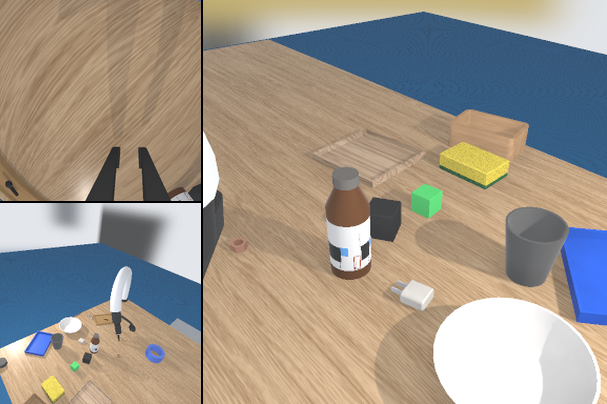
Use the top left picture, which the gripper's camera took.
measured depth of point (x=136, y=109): 9.8 centimetres
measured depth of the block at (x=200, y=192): 12.6 centimetres
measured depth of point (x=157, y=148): 11.1 centimetres
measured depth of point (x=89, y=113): 9.9 centimetres
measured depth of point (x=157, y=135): 10.6 centimetres
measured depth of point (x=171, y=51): 8.5 centimetres
